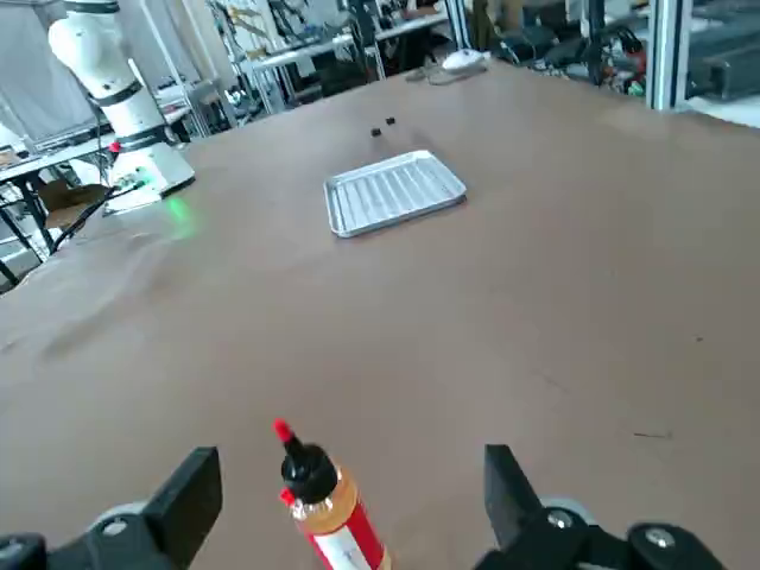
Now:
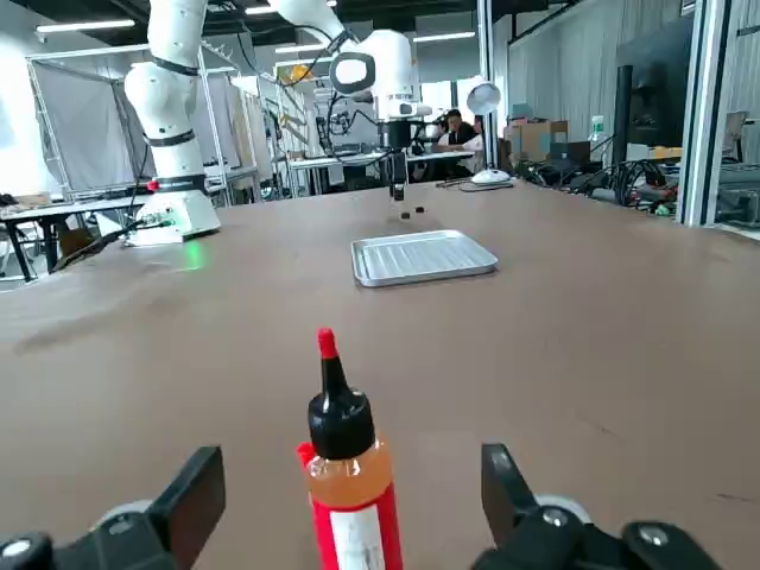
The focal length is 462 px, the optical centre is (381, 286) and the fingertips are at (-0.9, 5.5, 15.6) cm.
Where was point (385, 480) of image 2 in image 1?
[351, 506]
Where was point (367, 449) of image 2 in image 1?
[333, 490]
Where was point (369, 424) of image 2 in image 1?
[331, 473]
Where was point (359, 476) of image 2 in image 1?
[331, 509]
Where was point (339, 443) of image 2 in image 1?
[309, 494]
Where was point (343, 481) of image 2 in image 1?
[318, 517]
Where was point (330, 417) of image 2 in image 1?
[299, 480]
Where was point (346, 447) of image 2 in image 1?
[315, 495]
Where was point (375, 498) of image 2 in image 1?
[345, 521]
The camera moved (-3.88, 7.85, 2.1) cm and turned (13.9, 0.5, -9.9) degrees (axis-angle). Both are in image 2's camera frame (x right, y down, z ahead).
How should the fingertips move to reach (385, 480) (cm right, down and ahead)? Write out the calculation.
In image 1: (351, 506)
Lens distortion: small
Without the rotation = (351, 506) rotated by (-13.9, -0.5, 9.9) degrees = (287, 654)
Parallax in y = 654 - 480 = 174 px
Pixels from centre = 654 - 286 = 368 px
Depth = (focal length × move down - pixels from centre × move ahead) / parallax = (462 × 7.85 - 368 × 2.1) / 174 = (3626.7 - 772.8) / 174 = 2853.9 / 174 = 16.4 cm
Right of the camera = (x - centre x) × depth / focal length = (385 - 381) × 16.4 / 462 = 0.1 cm
Down from the camera = (y - centre y) × depth / focal length = (480 - 286) × 16.4 / 462 = 6.9 cm
From the fingertips = (right, down, depth) - fingertips = (0.1, 6.9, 16.4) - (-0.9, 5.5, 15.6) = (1.0, 1.4, 0.8) cm
Between the fingers? maybe
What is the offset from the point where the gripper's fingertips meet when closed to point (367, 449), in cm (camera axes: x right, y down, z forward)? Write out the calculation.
In image 1: (333, 490)
Lens distortion: small
Without the rotation = (333, 490) rotated by (-13.9, -0.5, 9.9) degrees = (271, 629)
Parallax in y = 629 - 449 = 180 px
Pixels from centre = 629 - 286 = 343 px
Depth = (focal length × move down - pixels from centre × move ahead) / parallax = (462 × 7.85 - 343 × 2.1) / 180 = (3626.7 - 720.3) / 180 = 2906.4 / 180 = 16.1 cm
Right of the camera = (x - centre x) × depth / focal length = (367 - 381) × 16.1 / 462 = -0.5 cm
Down from the camera = (y - centre y) × depth / focal length = (449 - 286) × 16.1 / 462 = 5.7 cm
From the fingertips = (right, down, depth) - fingertips = (-0.5, 5.7, 16.1) - (-0.9, 5.5, 15.6) = (0.4, 0.2, 0.5) cm
Between the fingers? maybe
